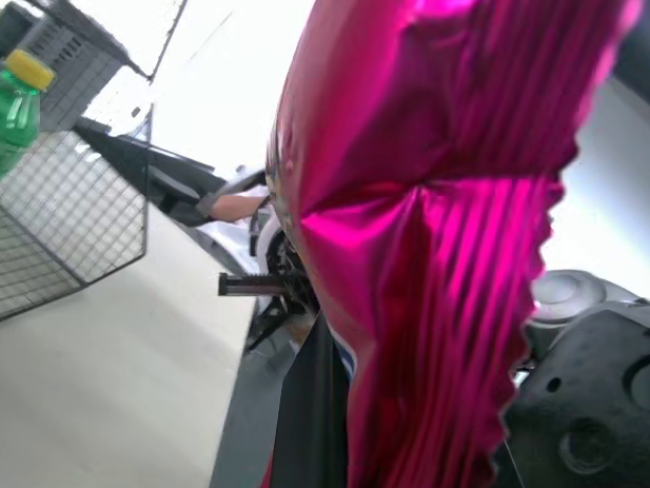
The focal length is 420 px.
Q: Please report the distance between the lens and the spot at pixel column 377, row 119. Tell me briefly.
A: The distance between the lens and the spot at pixel column 377, row 119 is 6.1 centimetres.
